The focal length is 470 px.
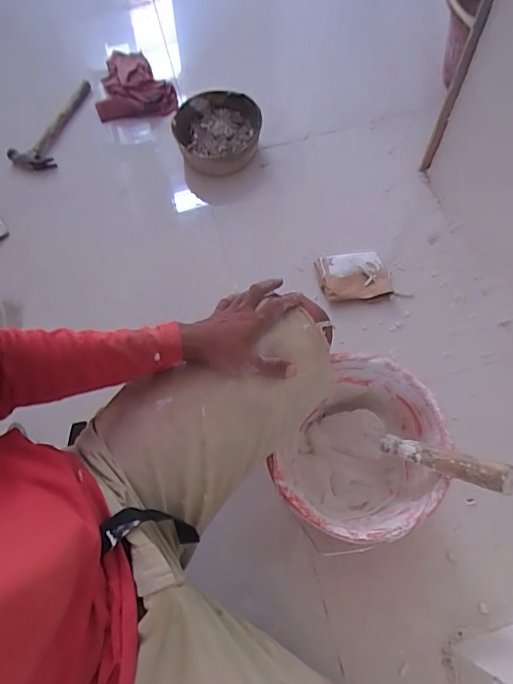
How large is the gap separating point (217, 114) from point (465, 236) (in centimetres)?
60.5

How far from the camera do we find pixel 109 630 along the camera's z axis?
42.6 centimetres

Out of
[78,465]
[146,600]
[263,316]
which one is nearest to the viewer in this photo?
[146,600]

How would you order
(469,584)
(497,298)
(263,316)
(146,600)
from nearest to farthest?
(146,600) < (263,316) < (469,584) < (497,298)

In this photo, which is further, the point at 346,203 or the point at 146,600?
the point at 346,203

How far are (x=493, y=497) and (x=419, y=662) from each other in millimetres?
256

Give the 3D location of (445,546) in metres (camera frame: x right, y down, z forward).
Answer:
(0.285, 0.309, 0.703)

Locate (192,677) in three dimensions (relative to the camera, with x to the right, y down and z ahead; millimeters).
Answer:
(-63, 334, 463)

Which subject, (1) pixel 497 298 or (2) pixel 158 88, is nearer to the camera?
(1) pixel 497 298

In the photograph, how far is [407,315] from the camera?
2.819 ft

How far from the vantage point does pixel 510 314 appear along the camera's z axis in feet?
2.755

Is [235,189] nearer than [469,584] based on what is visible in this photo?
No

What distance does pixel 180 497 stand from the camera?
1.748ft

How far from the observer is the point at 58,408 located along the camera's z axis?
2.654 ft

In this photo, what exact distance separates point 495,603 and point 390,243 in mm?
663

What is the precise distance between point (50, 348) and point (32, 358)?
2.0 centimetres

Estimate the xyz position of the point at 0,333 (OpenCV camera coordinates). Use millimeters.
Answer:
(-261, -8, 475)

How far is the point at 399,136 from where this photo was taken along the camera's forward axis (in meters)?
1.009

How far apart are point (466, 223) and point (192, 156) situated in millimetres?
581

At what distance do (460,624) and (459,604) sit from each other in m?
0.025

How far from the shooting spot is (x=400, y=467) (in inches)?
28.79

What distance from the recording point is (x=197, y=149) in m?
1.052

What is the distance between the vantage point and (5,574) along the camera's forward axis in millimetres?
297
